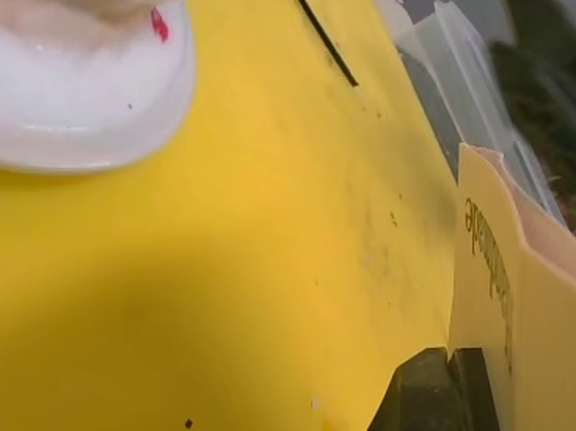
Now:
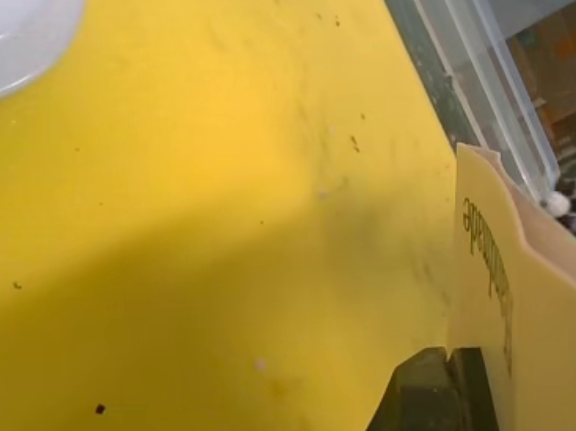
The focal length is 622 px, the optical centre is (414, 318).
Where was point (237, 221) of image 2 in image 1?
[297, 278]
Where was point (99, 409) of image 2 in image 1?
[188, 424]
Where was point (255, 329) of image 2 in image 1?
[310, 373]
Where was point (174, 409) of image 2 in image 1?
out of view
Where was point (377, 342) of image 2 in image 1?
hidden
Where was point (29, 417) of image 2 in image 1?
[136, 423]
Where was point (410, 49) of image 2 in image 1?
[440, 139]
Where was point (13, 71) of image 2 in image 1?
[143, 142]
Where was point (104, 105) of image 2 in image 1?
[196, 174]
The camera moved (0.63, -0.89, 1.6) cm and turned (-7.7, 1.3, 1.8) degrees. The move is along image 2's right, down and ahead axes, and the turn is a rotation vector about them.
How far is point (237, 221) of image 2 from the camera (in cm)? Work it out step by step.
In image 1: (297, 278)
Lens distortion: small
Corrected for the turn = (297, 278) rotated by (7.7, -1.3, -1.8) degrees = (278, 196)
Parallax in x = 278 - 237 = 41 px
Pixels from centre = 278 - 414 = -136 px
Depth = (focal length * move right - pixels from centre * move ahead) / parallax = (622 * 0.63 - (-136) * 1.6) / 41 = (391.86 - (-217.6)) / 41 = 609.46 / 41 = 14.9 cm
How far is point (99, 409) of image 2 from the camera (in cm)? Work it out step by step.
In image 1: (188, 424)
Lens distortion: small
Corrected for the turn = (188, 424) rotated by (7.7, -1.3, -1.8) degrees = (177, 347)
Parallax in x = 177 - 99 = 78 px
Pixels from centre = 177 - 414 = -237 px
Depth = (focal length * move right - pixels from centre * move ahead) / parallax = (622 * 0.63 - (-237) * 1.6) / 78 = (391.86 - (-379.2)) / 78 = 771.06 / 78 = 9.9 cm
